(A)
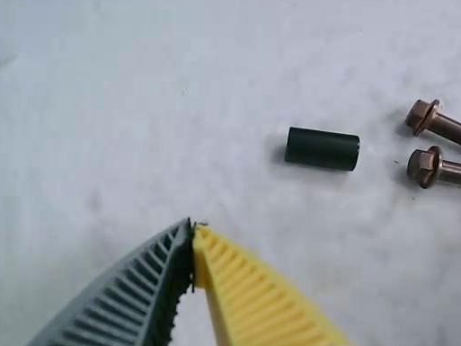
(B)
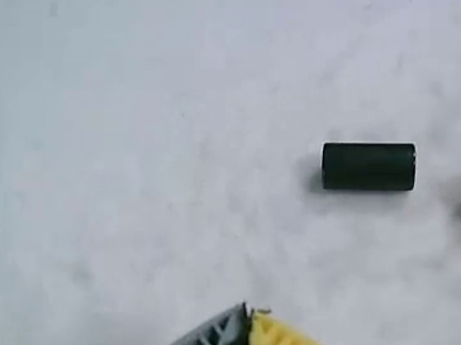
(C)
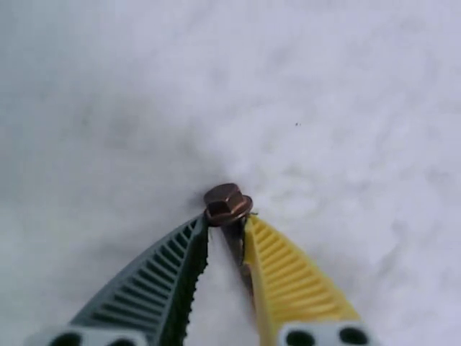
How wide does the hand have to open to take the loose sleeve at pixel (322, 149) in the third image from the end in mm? 17
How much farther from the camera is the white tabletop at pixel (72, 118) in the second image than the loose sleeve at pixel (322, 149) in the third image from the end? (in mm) 49
